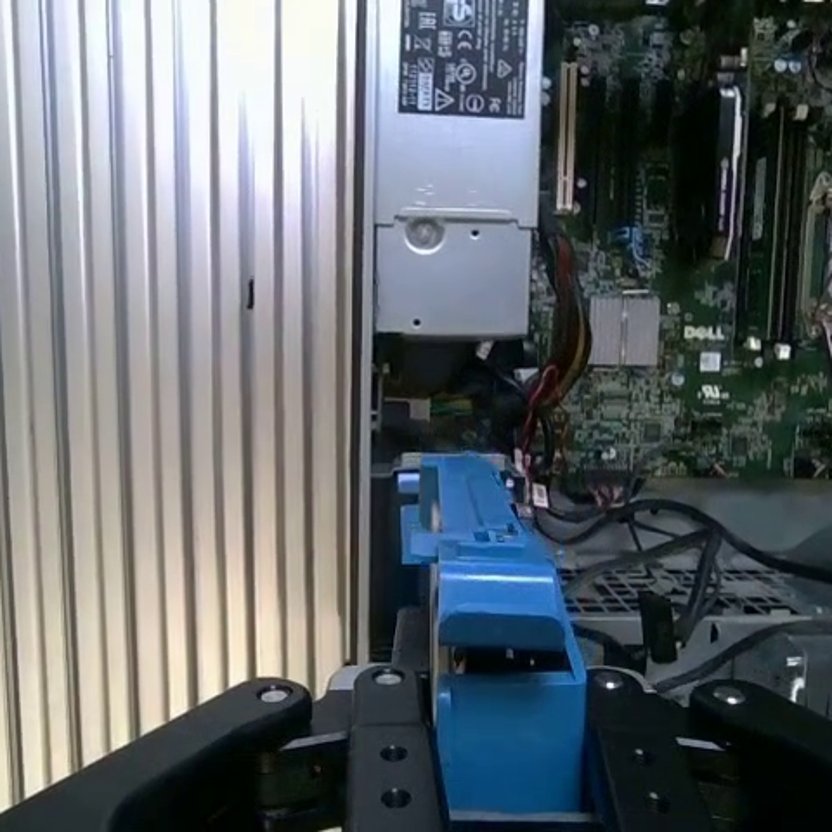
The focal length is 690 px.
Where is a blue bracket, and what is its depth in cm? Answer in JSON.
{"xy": [508, 727], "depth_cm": 10.4}
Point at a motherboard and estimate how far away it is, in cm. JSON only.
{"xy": [758, 177], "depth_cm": 41.8}
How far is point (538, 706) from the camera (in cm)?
10.4
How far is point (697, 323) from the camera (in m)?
0.435
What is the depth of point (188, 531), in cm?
46.0
